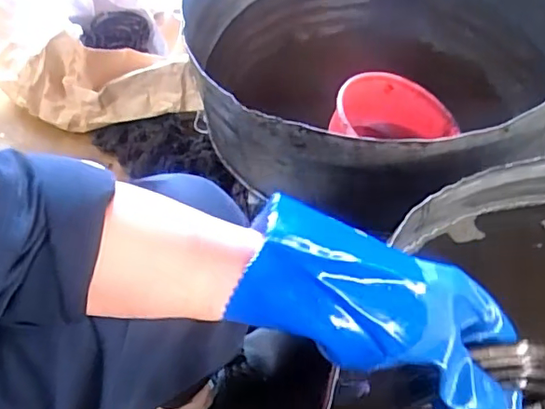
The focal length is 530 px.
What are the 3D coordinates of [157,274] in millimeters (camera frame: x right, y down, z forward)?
(-77, 46, 365)

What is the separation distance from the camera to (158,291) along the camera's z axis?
0.37 m

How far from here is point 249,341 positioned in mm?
791

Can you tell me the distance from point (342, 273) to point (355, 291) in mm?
15

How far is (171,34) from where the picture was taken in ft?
3.94

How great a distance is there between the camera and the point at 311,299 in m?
0.34

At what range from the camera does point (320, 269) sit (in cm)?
32.9

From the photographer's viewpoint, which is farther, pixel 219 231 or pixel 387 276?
pixel 219 231

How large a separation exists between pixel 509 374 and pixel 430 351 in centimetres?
7.4

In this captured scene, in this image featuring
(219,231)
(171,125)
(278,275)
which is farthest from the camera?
(171,125)

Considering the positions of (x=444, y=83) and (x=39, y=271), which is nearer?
(x=39, y=271)

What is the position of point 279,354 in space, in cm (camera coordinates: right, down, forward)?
(1.1, 21.1, 78.8)

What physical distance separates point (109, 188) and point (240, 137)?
349 mm

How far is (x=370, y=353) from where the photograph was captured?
0.36m

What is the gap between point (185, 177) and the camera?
464 millimetres

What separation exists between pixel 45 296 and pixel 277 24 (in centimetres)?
85.8

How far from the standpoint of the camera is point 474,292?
366 millimetres

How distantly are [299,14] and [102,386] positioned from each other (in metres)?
0.85

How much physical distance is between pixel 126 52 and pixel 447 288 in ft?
2.76

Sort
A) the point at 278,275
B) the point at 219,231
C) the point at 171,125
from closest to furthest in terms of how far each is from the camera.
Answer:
the point at 278,275
the point at 219,231
the point at 171,125

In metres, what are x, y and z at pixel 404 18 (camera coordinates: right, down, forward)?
(0.271, -0.382, 1.055)

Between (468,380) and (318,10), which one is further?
(318,10)

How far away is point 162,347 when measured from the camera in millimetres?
443
